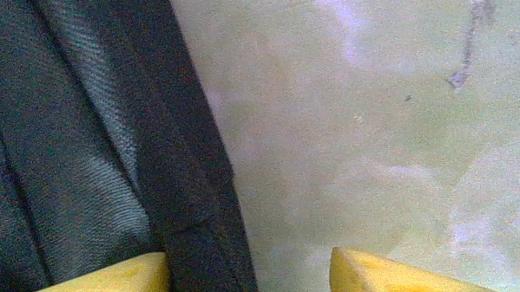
Q: In the wrist camera image, what side-to-side and up-down translation aligns the tool tip with the bag at 181,186?
A: 1.8 centimeters left; 2.3 centimeters up
Q: Could you estimate how far the bag at 181,186 is from the camera?
A: 8.7 centimeters
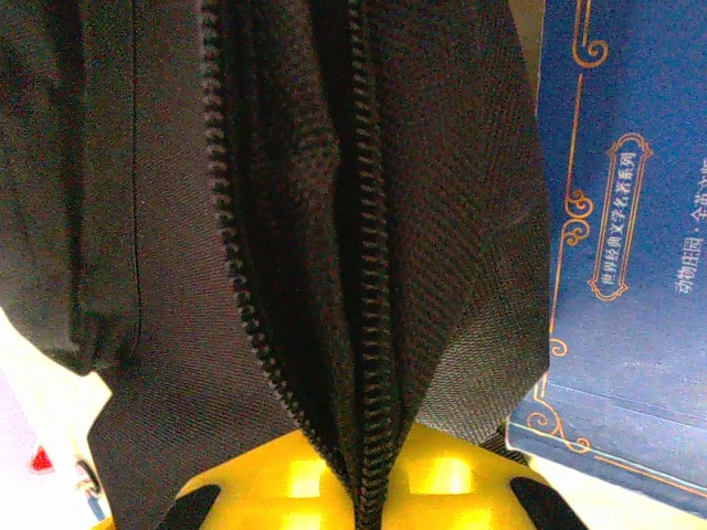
Q: In the wrist camera image, what side-to-side and up-down translation aligns the tool tip with the blue book at 630,222?
A: 6.1 centimeters right; 4.0 centimeters up
Q: Could you estimate how far the backpack at 166,331 is from the camera?
A: 21.3 centimeters
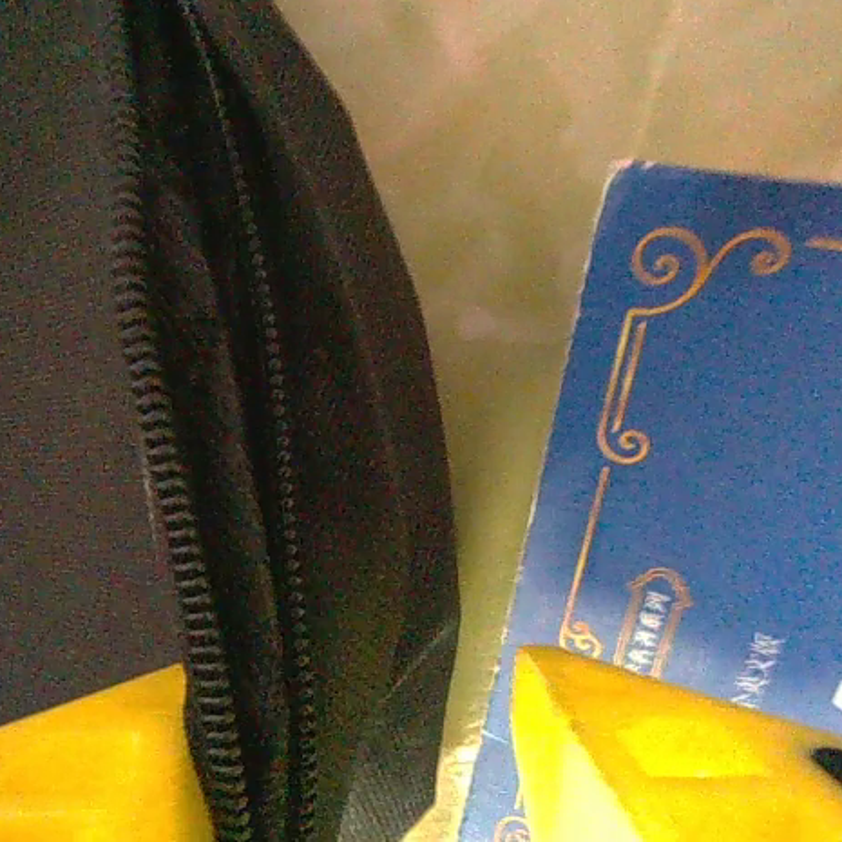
Q: In the wrist camera image, what side-to-side and up-down translation aligns the tool tip with the blue book at 755,446?
A: 5.0 centimeters right; 2.9 centimeters up
Q: Could you estimate how far the blue book at 755,446 is from the camera?
A: 9.2 centimeters
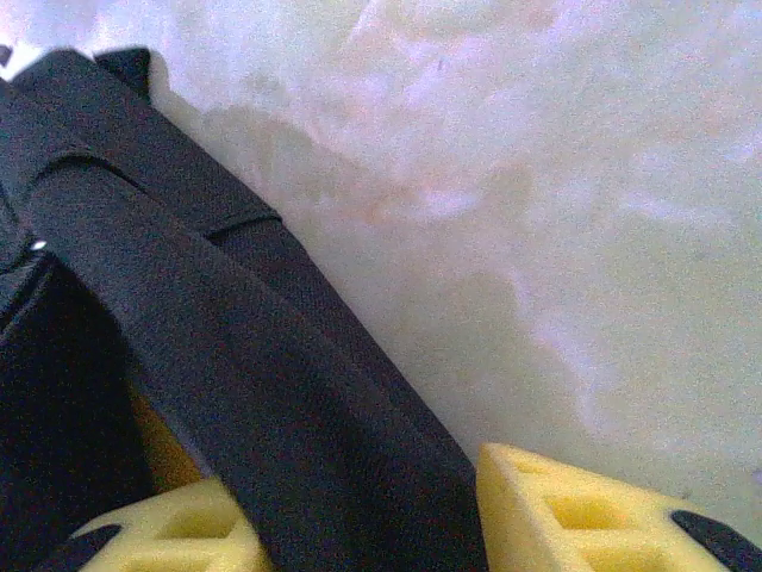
Q: In the wrist camera image, what side-to-side and up-down translation aligns the tool tip with the strap at 239,359?
A: 3.0 centimeters left; 2.0 centimeters up
Q: Could you estimate how far the strap at 239,359 is from the camera?
A: 9.2 centimeters
